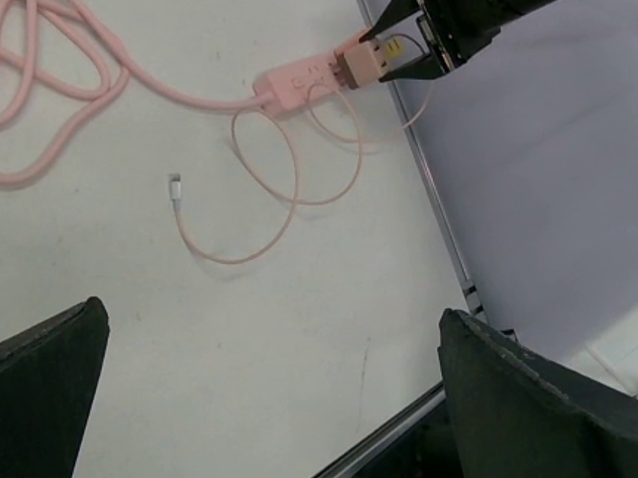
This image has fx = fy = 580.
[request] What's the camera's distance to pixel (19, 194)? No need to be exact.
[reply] 0.39 metres.
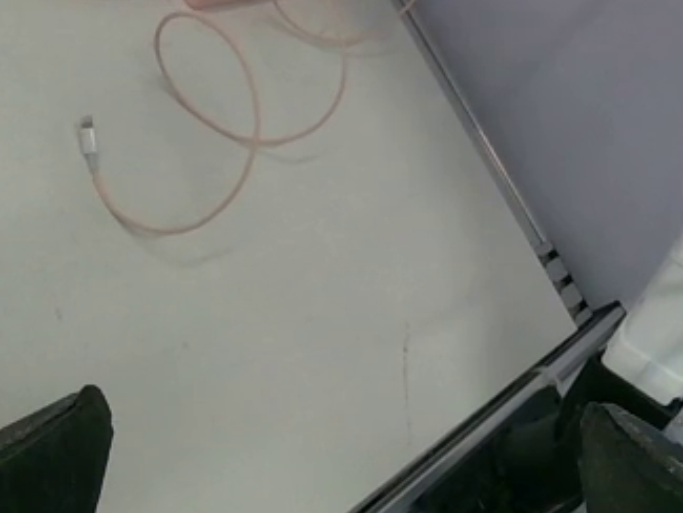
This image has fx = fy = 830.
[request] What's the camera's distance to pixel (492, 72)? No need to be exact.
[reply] 0.84 metres.
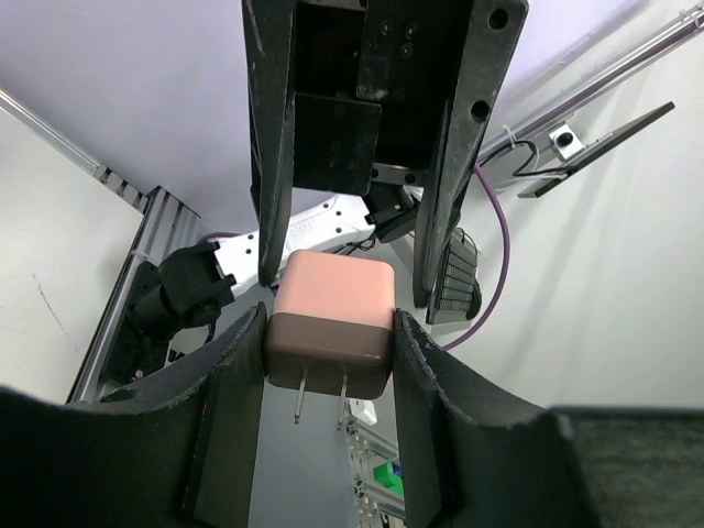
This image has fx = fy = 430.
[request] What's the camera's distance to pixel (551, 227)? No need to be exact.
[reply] 1.03 metres.
